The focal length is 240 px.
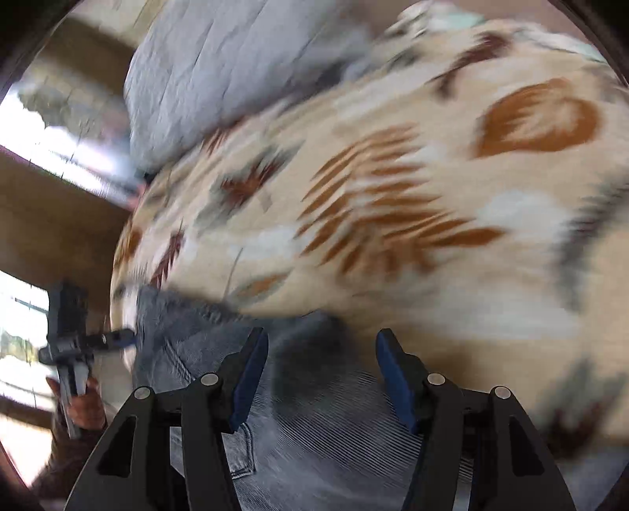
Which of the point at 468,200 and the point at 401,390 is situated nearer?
the point at 401,390

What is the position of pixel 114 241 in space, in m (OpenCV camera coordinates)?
(-0.755, -0.103, 0.650)

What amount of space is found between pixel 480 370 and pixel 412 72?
0.300 metres

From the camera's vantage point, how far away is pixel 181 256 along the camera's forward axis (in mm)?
317

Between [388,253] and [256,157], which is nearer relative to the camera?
[388,253]

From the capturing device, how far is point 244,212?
0.264 meters

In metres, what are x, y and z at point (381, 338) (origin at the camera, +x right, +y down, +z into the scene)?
(0.029, 0.032, 0.106)

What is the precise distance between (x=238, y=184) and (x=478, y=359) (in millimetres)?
315

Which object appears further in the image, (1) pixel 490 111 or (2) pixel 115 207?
(2) pixel 115 207

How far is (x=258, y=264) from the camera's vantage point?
227mm

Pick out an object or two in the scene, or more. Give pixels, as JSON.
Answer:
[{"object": "pants", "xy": [315, 432]}]

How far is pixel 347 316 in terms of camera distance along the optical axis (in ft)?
0.542

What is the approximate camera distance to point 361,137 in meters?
0.206

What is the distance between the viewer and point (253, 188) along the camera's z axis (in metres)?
0.270

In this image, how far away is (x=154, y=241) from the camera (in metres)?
0.405

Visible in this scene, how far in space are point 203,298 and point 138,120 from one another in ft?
1.499

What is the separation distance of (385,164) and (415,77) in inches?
5.46

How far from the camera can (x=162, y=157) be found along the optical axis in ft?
1.327
